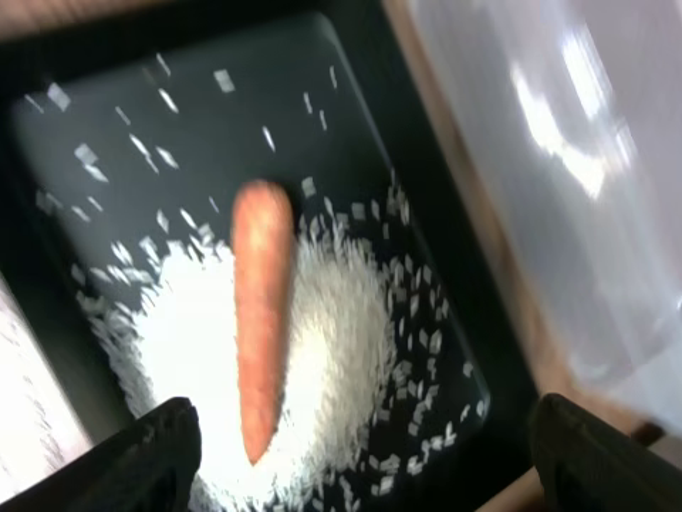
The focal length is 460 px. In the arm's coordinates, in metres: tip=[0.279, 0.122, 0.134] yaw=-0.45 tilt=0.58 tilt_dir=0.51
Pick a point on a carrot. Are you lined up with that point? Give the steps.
Carrot: pixel (262, 221)
Going straight down, the gripper lands at: (264, 334)
Error right in the picture ≈ -0.003 m
Error up in the picture ≈ 0.051 m
Picture right, in the arm's axes = (cos(yaw), sin(yaw)) = (cos(-0.45), sin(-0.45)) = (0.900, -0.435)
Picture up, in the arm's axes = (-sin(yaw), cos(yaw)) = (0.435, 0.900)
Move = error right · picture right + error up · picture up = -0.003 · (0.900, -0.435) + 0.051 · (0.435, 0.900) = (0.019, 0.047) m
Goal = tip + move = (0.279, 0.122) + (0.019, 0.047) = (0.298, 0.169) m
Distance to move = √(0.019² + 0.047²) = 0.051 m
Lined up (within 0.02 m)? 0.051 ≥ 0.02, so no
